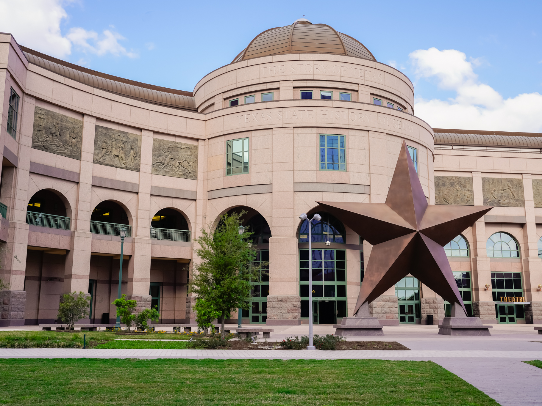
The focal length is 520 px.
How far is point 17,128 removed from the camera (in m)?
31.9

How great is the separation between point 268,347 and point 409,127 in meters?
27.6

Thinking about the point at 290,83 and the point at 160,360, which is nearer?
the point at 160,360

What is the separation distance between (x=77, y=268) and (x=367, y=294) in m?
19.5

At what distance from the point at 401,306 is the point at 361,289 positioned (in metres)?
17.8

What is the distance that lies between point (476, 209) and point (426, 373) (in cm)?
1630

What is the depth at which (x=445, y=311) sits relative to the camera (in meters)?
44.8

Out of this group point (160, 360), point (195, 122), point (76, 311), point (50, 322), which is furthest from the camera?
point (195, 122)

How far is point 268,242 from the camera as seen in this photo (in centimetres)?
4070

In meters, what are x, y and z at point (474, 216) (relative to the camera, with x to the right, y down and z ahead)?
(10.47, 0.68, 26.55)

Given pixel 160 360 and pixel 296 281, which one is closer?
pixel 160 360

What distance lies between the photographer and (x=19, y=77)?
31422 mm

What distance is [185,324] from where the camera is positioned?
4052 cm

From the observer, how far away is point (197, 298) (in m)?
23.1

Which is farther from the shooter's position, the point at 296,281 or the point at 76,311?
the point at 296,281

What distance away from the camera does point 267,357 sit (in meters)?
15.3

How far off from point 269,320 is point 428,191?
17.3m

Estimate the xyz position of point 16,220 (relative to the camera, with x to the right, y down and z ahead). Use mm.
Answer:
(-15083, 1068, 31125)

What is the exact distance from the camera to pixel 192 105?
162 ft

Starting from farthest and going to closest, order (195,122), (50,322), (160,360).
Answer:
(195,122), (50,322), (160,360)

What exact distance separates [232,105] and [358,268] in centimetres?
1748

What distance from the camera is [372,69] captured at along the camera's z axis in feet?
143

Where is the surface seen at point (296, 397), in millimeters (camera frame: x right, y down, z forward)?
(468, 3519, 9392)
